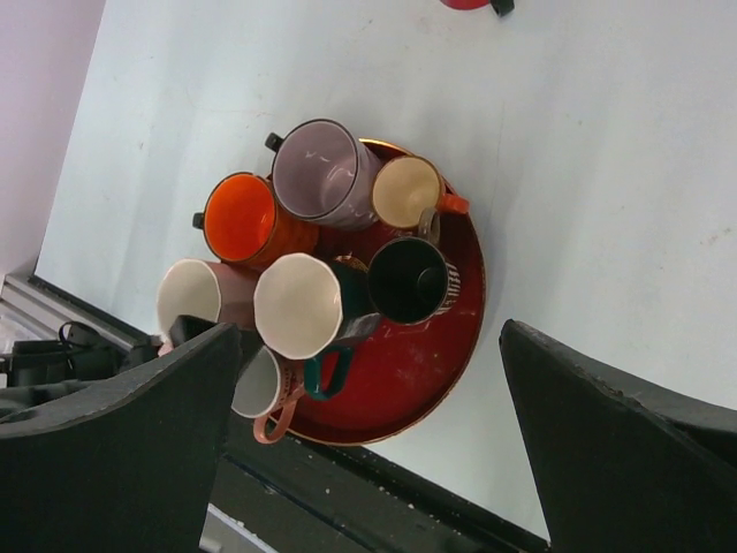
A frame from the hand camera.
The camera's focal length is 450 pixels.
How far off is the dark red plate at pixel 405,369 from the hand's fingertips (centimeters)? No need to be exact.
29 centimeters, roughly.
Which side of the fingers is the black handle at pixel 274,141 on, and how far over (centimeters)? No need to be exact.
9 centimeters left, roughly.
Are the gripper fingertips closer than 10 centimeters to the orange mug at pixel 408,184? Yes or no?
no
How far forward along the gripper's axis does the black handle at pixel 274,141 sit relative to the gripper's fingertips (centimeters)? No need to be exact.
Still 29 centimeters.
